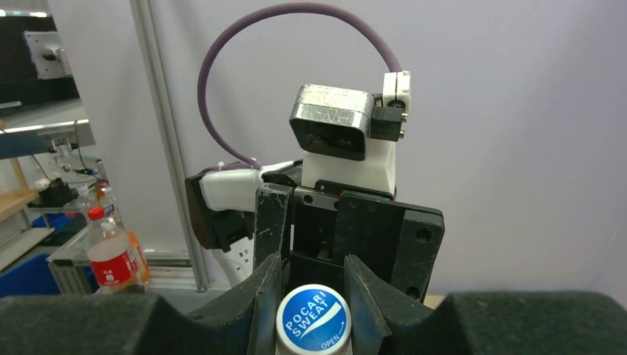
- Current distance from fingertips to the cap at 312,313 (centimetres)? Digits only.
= 4.3
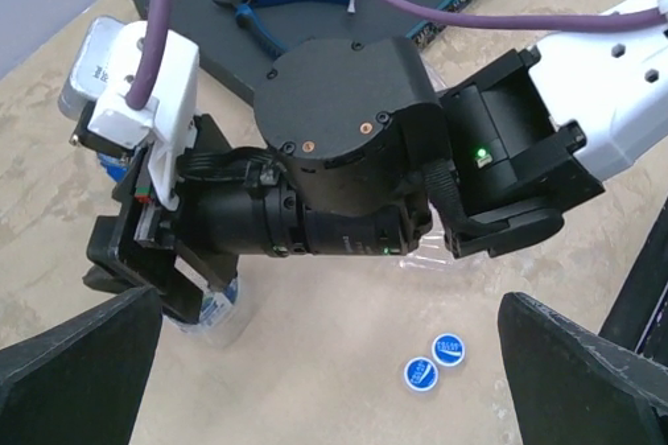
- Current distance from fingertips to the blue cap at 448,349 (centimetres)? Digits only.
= 38.1
